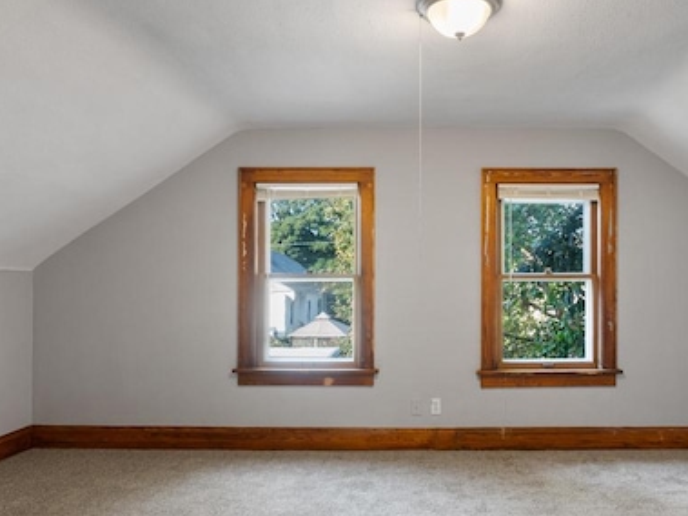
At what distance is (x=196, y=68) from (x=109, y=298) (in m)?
2.06

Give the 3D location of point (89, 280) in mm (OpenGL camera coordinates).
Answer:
(-1805, -173, -4715)

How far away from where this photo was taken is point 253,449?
4.46 meters

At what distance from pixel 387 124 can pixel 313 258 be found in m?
1.13

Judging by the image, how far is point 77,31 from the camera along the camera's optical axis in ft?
9.01

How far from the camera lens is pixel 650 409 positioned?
13.6 ft

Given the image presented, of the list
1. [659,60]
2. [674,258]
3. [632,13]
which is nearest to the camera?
[632,13]

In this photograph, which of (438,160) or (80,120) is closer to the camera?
(80,120)

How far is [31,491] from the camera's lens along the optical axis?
374 centimetres

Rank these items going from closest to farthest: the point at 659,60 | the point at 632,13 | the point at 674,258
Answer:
1. the point at 632,13
2. the point at 659,60
3. the point at 674,258

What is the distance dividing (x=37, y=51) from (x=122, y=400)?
2722mm

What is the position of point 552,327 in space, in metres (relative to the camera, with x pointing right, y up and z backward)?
(1.56, -0.52, -4.40)

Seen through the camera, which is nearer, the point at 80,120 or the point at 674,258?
the point at 80,120

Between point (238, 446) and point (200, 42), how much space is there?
2.77 metres

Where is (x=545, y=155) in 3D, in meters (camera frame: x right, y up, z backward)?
(1.47, 0.75, -4.33)

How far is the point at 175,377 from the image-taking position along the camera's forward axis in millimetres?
4609

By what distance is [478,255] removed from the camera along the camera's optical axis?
434 centimetres

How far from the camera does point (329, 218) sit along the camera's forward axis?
4620mm

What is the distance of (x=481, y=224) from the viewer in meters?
4.34

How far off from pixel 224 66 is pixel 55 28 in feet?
2.84

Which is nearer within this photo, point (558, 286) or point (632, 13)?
point (632, 13)

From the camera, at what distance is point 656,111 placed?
365cm

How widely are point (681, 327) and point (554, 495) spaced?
67.9 inches
